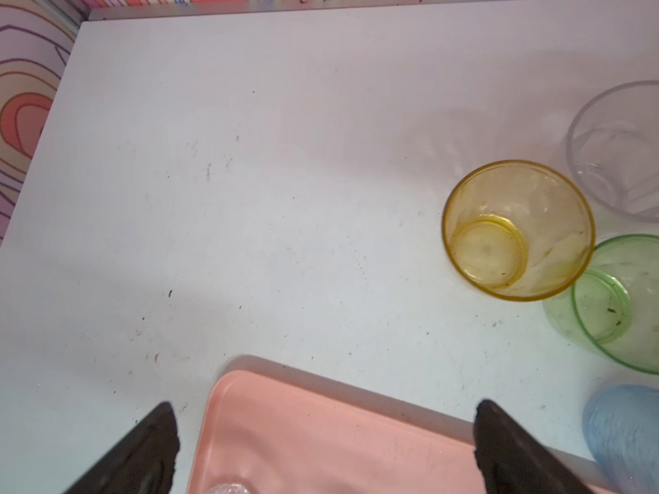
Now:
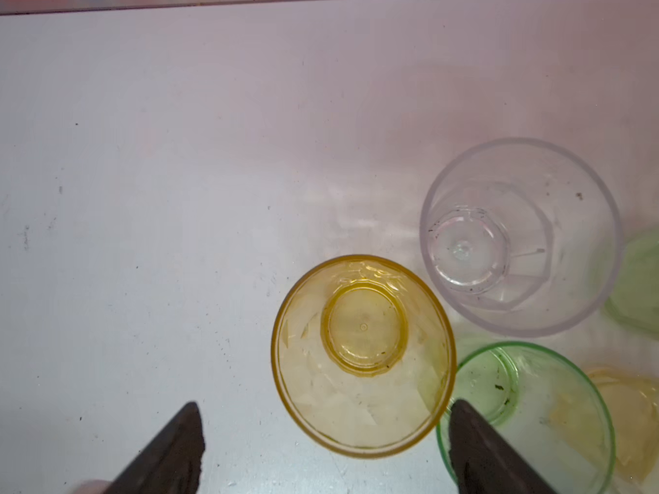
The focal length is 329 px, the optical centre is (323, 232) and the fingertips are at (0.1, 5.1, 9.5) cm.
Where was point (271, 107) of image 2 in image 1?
[410, 83]
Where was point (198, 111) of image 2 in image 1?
[349, 85]
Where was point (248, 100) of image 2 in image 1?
[390, 78]
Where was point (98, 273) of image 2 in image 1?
[262, 201]
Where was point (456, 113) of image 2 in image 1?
[576, 90]
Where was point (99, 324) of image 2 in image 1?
[260, 238]
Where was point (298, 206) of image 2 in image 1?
[430, 159]
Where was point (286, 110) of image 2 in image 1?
[423, 86]
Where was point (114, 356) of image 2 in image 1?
[270, 262]
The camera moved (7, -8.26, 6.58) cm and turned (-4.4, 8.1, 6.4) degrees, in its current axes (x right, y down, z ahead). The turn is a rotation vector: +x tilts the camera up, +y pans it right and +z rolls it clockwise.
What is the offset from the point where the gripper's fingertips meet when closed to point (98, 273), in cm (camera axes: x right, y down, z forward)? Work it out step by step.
In image 1: (262, 201)
Lens distortion: small
Without the rotation = (262, 201) rotated by (4.4, -8.1, -6.4) degrees = (207, 184)
Shift in x = 207 - 98 = 109 px
Pixels from centre = 207 - 323 = -116 px
Depth = (focal length · move right - pixels from centre · move ahead) / shift = (329 · 7 - (-116) · 6.58) / 109 = (2303 - (-763.28)) / 109 = 3066.28 / 109 = 28.1 cm
Right of the camera ≈ -19.2 cm
Down from the camera ≈ 3.3 cm
From the fingertips = (right, down, depth) - fingertips = (-19.2, 3.3, 28.1) - (0.1, 5.1, 9.5) = (-19.3, -1.8, 18.6) cm
Between the fingers? no
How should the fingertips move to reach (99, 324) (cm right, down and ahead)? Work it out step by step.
In image 1: (260, 238)
Lens distortion: small
Without the rotation = (260, 238) rotated by (4.4, -8.1, -6.4) degrees = (210, 222)
Shift in x = 210 - 99 = 111 px
Pixels from centre = 210 - 323 = -113 px
Depth = (focal length · move right - pixels from centre · move ahead) / shift = (329 · 7 - (-113) · 6.58) / 111 = (2303 - (-743.54)) / 111 = 3046.54 / 111 = 27.4 cm
Right of the camera ≈ -18.6 cm
Down from the camera ≈ 7.2 cm
From the fingertips = (right, down, depth) - fingertips = (-18.6, 7.2, 27.4) - (0.1, 5.1, 9.5) = (-18.7, 2.1, 17.9) cm
Between the fingers? no
